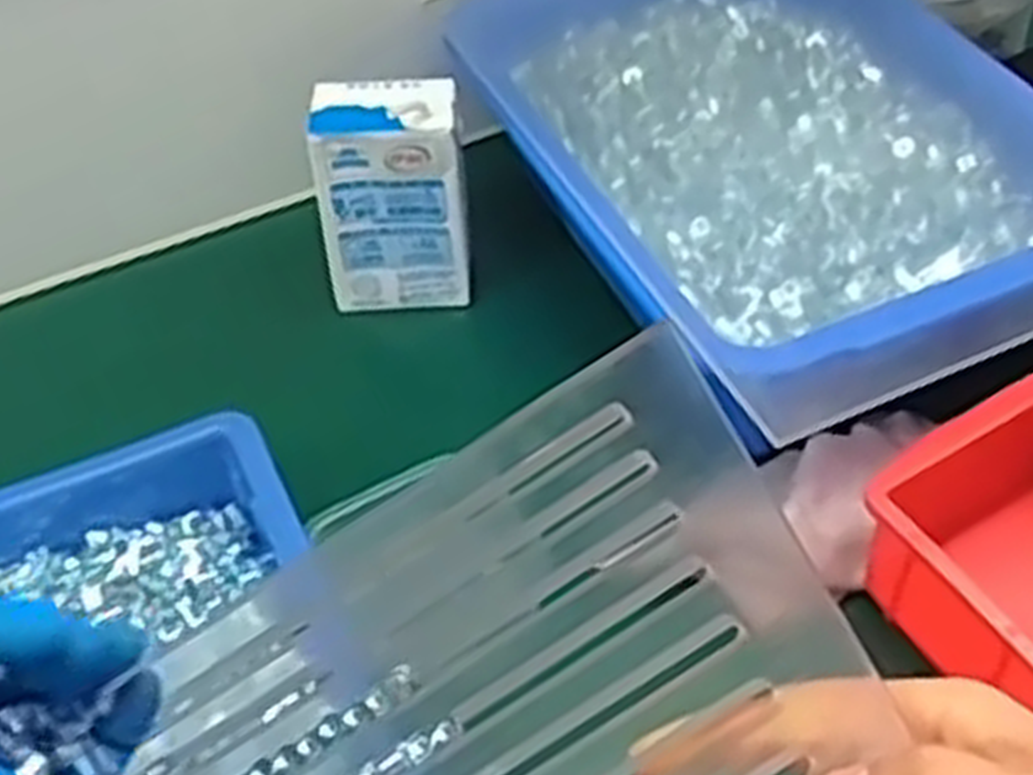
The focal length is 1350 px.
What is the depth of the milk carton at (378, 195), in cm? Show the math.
Edges: (378, 80), (399, 311)
Real size ≈ 11.0 cm
Size in pixels = √((399 − 378)² + (311 − 80)²) = 232 px
Depth = focal length × real size / size in pixels = 1350 × 11.0 / 232 = 64.0 cm
